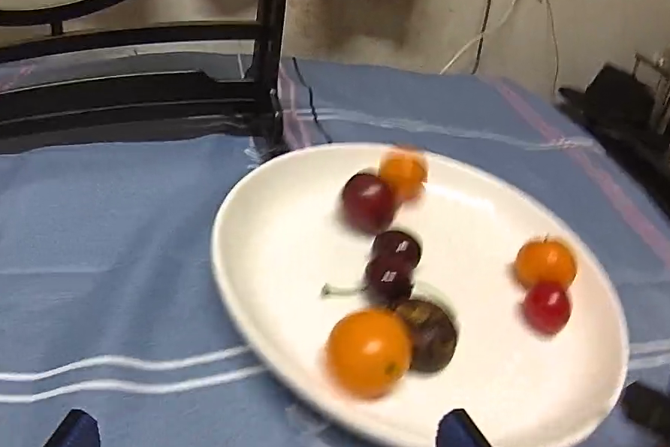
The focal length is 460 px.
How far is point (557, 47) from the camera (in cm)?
97.5
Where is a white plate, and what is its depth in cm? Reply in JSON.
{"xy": [557, 400], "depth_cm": 21.0}
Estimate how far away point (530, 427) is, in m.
0.198
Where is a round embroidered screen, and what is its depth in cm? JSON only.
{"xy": [61, 99], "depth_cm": 33.0}
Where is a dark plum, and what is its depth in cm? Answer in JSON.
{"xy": [368, 197], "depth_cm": 27.5}
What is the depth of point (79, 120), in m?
0.342
